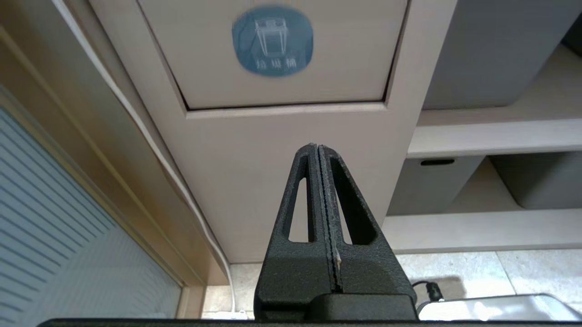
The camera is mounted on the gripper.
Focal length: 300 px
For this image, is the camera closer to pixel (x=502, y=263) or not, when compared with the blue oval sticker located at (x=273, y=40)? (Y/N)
N
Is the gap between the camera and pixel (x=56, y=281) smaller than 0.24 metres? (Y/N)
N
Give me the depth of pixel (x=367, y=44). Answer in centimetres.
about 35.8 centimetres
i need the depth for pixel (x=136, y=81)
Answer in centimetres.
about 38.8 centimetres
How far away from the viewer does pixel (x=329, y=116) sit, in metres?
about 0.437 metres
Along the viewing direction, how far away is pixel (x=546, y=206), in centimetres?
about 84.9 centimetres
